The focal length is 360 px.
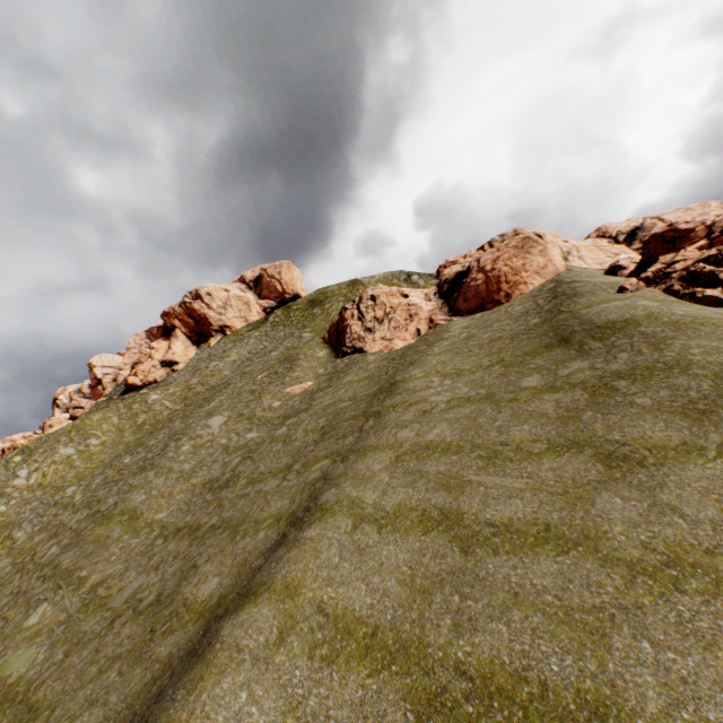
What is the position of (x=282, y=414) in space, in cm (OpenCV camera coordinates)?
(-572, 383, 2634)

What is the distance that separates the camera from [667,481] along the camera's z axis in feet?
26.9

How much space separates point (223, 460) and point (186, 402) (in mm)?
18525

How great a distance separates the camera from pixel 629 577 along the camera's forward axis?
655 centimetres

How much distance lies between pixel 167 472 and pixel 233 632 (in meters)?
18.1

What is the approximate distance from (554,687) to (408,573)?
3345 mm

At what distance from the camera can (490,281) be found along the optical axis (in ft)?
92.6

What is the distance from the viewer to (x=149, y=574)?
1421 centimetres

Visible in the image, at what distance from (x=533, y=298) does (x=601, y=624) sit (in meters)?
20.9

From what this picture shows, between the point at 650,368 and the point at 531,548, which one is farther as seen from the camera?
the point at 650,368

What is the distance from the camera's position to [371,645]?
6.95 meters

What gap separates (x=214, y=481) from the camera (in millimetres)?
20312

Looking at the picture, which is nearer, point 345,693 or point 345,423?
point 345,693

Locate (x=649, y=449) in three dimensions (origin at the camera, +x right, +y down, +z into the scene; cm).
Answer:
(731, 223, 919)

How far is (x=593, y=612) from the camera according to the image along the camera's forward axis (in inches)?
244

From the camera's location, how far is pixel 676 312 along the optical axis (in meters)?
13.8

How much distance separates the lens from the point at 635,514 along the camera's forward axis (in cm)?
774

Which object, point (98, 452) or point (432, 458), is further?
point (98, 452)

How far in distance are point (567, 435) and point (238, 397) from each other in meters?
27.1

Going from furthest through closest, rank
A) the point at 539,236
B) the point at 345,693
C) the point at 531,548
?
the point at 539,236
the point at 531,548
the point at 345,693

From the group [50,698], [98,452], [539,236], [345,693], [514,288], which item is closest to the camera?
[345,693]

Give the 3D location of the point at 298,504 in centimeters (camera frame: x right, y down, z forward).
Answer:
(-226, 515, 1302)

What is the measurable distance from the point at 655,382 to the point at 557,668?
29.6ft
